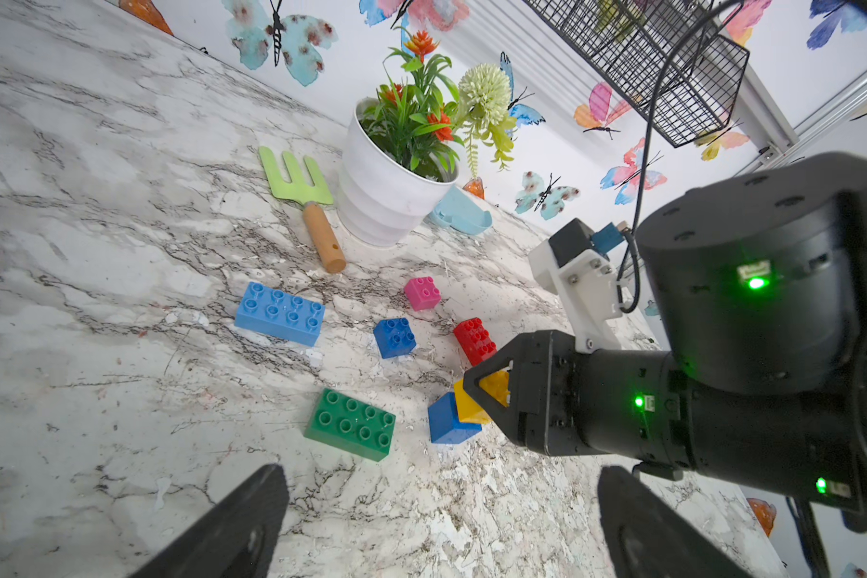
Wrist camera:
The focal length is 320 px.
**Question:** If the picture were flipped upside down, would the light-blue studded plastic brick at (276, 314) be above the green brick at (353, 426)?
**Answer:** no

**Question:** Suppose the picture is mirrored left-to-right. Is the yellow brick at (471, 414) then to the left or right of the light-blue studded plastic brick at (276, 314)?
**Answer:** left

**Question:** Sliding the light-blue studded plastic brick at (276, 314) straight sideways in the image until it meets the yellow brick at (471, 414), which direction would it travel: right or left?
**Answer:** right

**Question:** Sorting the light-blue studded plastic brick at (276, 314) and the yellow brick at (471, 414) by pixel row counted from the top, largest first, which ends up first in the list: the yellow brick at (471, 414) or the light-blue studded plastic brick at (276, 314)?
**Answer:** the yellow brick

